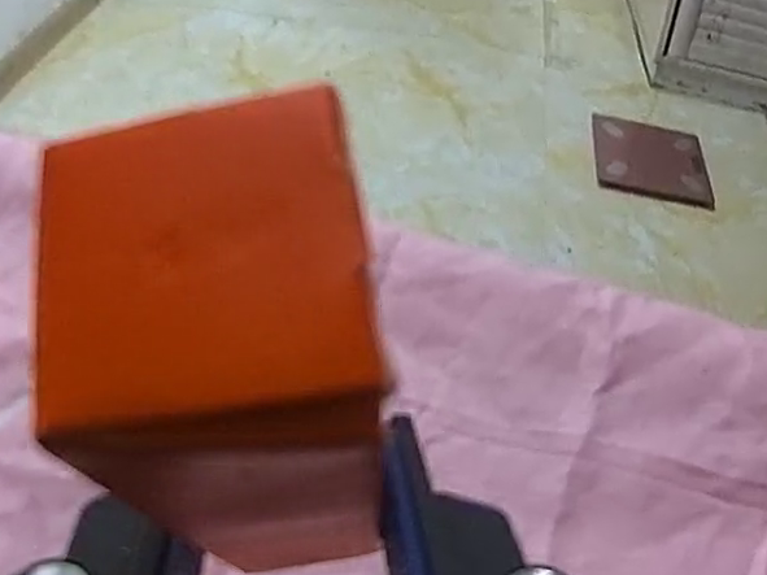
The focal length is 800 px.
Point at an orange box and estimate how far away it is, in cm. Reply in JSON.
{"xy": [214, 378], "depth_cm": 5.9}
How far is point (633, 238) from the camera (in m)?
1.405
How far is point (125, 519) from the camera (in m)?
0.093
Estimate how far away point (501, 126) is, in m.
1.660
